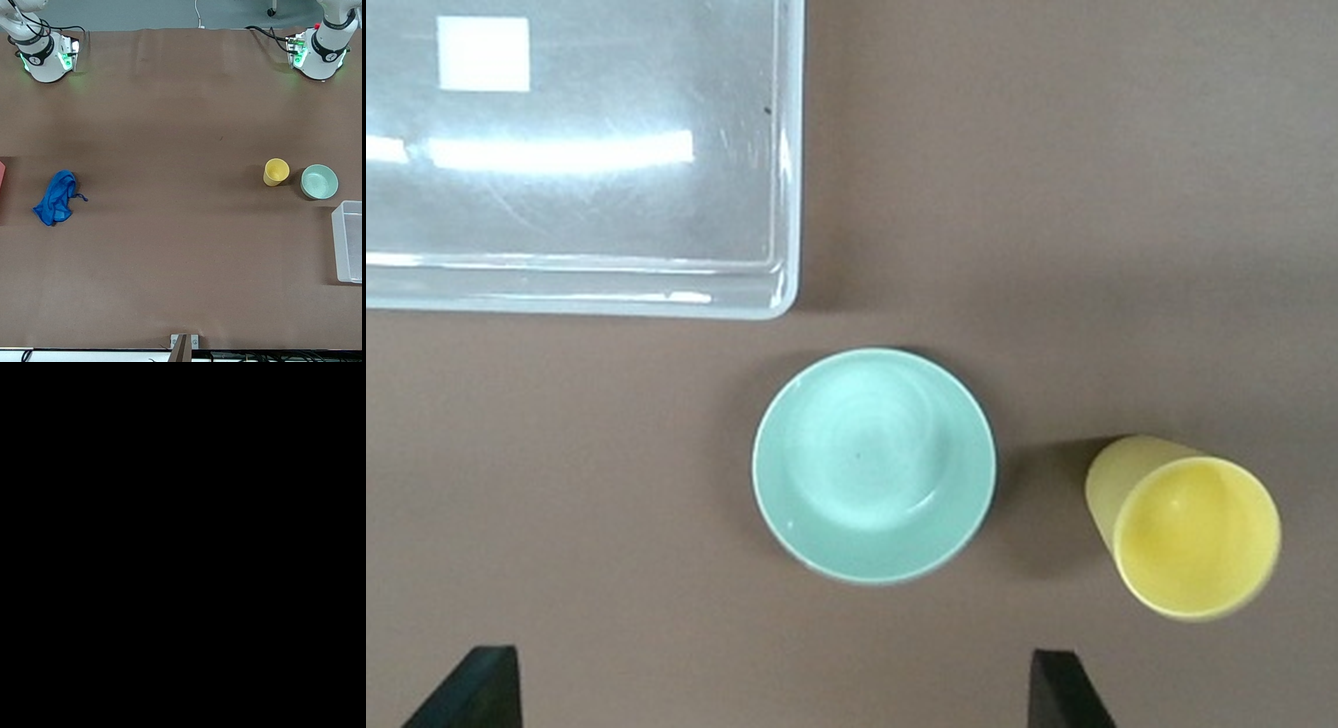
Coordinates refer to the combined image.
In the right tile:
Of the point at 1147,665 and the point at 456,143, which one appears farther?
the point at 1147,665

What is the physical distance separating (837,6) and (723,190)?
0.352ft

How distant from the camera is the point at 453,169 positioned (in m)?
0.456

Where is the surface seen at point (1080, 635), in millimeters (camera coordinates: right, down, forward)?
(128, 153, 509)

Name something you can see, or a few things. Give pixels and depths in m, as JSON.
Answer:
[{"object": "bowl", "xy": [874, 465], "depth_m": 0.488}]

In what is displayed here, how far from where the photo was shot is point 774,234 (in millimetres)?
467

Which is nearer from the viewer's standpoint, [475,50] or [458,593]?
[475,50]

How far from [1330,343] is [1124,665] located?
0.686 ft

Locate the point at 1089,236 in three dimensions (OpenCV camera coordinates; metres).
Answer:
(0.123, -0.066, 0.470)

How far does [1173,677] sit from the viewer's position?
0.515m

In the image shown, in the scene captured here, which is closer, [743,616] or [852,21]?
[852,21]

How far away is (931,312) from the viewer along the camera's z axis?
47.5 cm

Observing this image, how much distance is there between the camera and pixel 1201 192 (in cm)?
46.8

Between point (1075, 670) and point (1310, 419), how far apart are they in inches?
16.11

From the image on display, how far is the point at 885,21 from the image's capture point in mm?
449

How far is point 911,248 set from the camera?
469 millimetres

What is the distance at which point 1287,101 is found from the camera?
46.1 centimetres

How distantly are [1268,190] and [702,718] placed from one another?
419mm
